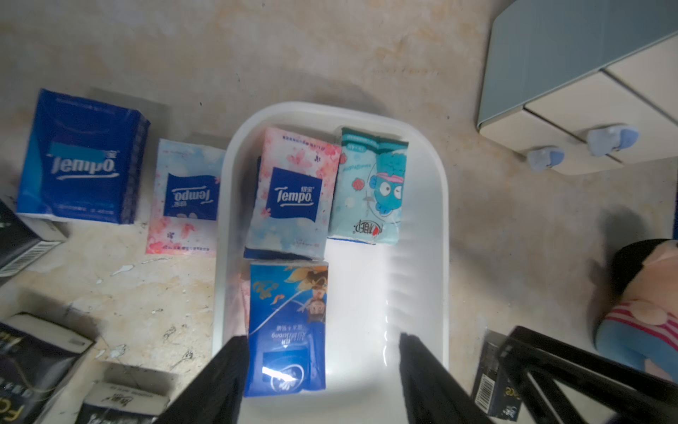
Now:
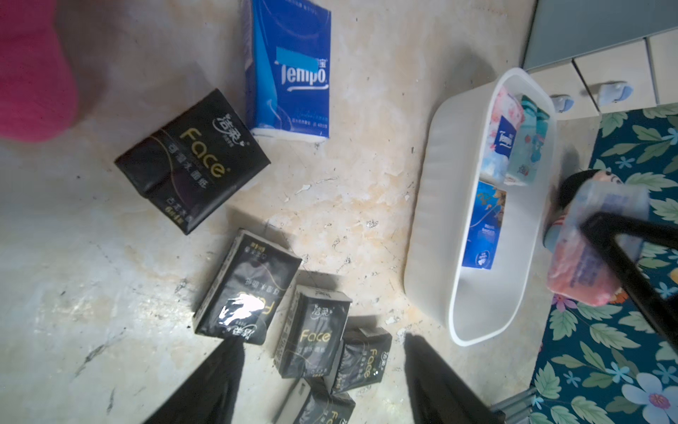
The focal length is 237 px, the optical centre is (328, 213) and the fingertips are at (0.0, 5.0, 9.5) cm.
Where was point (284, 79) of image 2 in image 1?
[55, 169]
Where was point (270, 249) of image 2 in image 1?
[29, 339]
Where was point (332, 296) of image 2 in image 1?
[130, 405]
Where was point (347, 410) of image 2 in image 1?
out of view
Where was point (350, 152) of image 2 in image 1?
[191, 231]
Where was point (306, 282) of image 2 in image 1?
[121, 380]
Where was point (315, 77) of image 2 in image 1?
[98, 167]
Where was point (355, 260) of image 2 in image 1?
[201, 355]
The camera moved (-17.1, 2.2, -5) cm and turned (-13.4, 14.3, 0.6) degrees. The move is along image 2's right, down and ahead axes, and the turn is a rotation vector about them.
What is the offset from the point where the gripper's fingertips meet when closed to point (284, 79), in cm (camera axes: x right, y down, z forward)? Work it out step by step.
Same point in image 1: (55, 169)
Lens distortion: small
Without the rotation = (55, 169) rotated by (13.4, -14.3, -0.6) degrees = (-192, 74)
Disparity in x = -192 - 284 = -476 px
Pixels from centre = -192 - 328 = -520 px
Depth = (focal length * move right - pixels from centre * move ahead) / disparity = (237 * (-17.1) - (-520) * (-5)) / (-476) = (-4052.7 - 2600) / (-476) = -6652.7 / (-476) = 14.0 cm
Right of the camera: about -2.6 cm
Down from the camera: about -7.4 cm
From the fingertips = (right, down, depth) - fingertips = (-2.6, -7.4, 14.0) - (0.0, 5.0, 9.5) = (-2.6, -12.4, 4.5) cm
Between the fingers? no
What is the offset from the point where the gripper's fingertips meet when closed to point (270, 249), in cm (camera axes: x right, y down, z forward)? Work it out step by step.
Same point in image 1: (29, 339)
Lens distortion: small
Without the rotation = (29, 339) rotated by (13.4, -14.3, -0.6) degrees = (-135, 319)
Disparity in x = -135 - 270 = -405 px
Pixels from centre = -135 - 328 = -463 px
Depth = (focal length * move right - pixels from centre * move ahead) / disparity = (237 * (-17.1) - (-463) * (-5)) / (-405) = (-4052.7 - 2315) / (-405) = -6367.7 / (-405) = 15.7 cm
Right of the camera: about -3.9 cm
Down from the camera: about 2.2 cm
From the fingertips = (right, down, depth) - fingertips = (-3.9, 2.2, 15.7) - (0.0, 5.0, 9.5) = (-3.9, -2.8, 6.2) cm
Between the fingers? no
